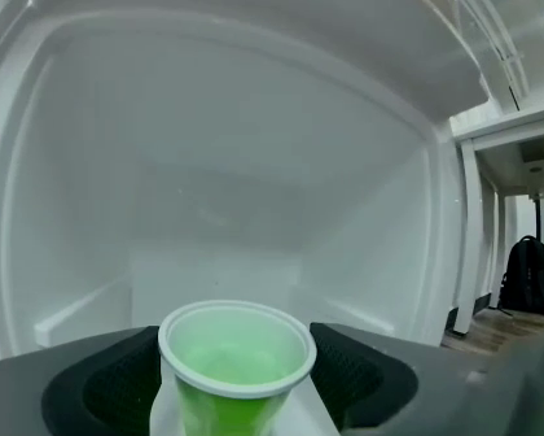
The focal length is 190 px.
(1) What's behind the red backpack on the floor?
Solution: The bag on the floor is black, not red.
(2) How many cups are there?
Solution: One
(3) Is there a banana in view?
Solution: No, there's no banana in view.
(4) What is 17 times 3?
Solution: 17 times 3 is 51.
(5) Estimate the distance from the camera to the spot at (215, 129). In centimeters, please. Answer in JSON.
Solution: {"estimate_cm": 15.2}
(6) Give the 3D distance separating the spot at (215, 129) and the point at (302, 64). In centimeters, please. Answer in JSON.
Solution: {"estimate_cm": 9.4}
